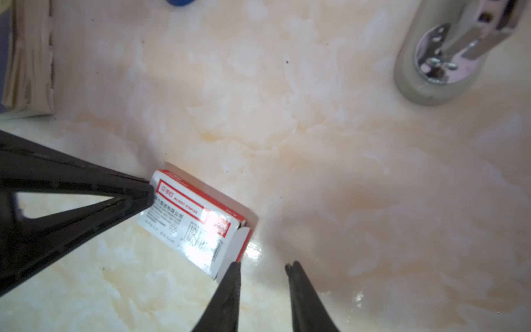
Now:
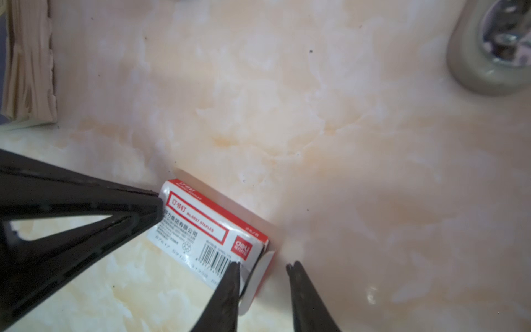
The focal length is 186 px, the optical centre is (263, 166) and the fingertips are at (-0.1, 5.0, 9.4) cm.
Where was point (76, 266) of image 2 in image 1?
[75, 239]
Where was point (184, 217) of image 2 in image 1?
[172, 201]
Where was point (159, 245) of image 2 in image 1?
[148, 228]
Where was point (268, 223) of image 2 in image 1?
[247, 208]
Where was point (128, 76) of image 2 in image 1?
[124, 74]
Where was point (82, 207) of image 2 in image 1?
[85, 187]
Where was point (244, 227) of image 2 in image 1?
[224, 209]
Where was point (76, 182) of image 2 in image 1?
[79, 166]
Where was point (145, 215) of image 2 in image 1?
[138, 199]
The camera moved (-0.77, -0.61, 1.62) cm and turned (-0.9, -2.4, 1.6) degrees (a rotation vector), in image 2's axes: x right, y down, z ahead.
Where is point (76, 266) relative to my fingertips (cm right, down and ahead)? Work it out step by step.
Same point in image 1: (75, 239)
Lens distortion: small
Without the rotation = (75, 239) rotated by (0.9, 2.4, -1.6) degrees = (93, 238)
Disparity in y = 238 − 266 = -28 px
Pixels from centre = 238 − 166 = 72 px
Depth = (focal length × move down − pixels from centre × move ahead) ÷ disparity = (186 × (-0.61) − 72 × 1.62) ÷ (-28) = (-113.46 − 116.64) ÷ (-28) = -230.1 ÷ (-28) = 8.2 cm
Right of the camera ≈ -8.3 cm
Down from the camera ≈ 4.1 cm
Offset = (right, down, depth) − fingertips = (-8.3, 4.1, 8.2) − (-0.1, 5.0, 9.4) = (-8.2, -0.9, -1.2) cm
Would closing now pinch that exact spot? no
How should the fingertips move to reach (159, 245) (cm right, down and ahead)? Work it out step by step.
Same point in image 1: (148, 228)
Lens distortion: small
Without the rotation = (148, 228) rotated by (0.9, 2.4, -1.6) degrees = (161, 226)
Disparity in y = 226 − 245 = -19 px
Pixels from centre = 226 − 166 = 60 px
Depth = (focal length × move down − pixels from centre × move ahead) ÷ disparity = (186 × (-0.61) − 60 × 1.62) ÷ (-19) = (-113.46 − 97.2) ÷ (-19) = -210.66 ÷ (-19) = 11.1 cm
Right of the camera ≈ -6.2 cm
Down from the camera ≈ 4.4 cm
Offset = (right, down, depth) − fingertips = (-6.2, 4.4, 11.1) − (-0.1, 5.0, 9.4) = (-6.1, -0.6, 1.7) cm
Would closing now pinch that exact spot? no
